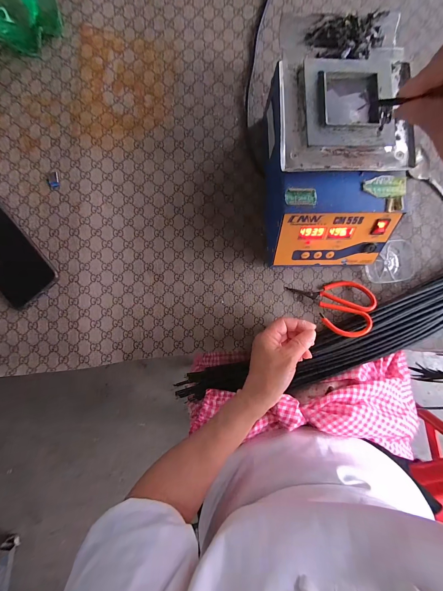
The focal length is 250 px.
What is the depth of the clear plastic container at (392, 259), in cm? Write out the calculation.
Opposite edges: (364, 268), (414, 268)
True size ≈ 7.4 cm
Apparent size = 414 - 364 = 50 px
Distance from the camera = focal length * true size / apparent size = 250 * 7.4 / 50 = 37.0 cm
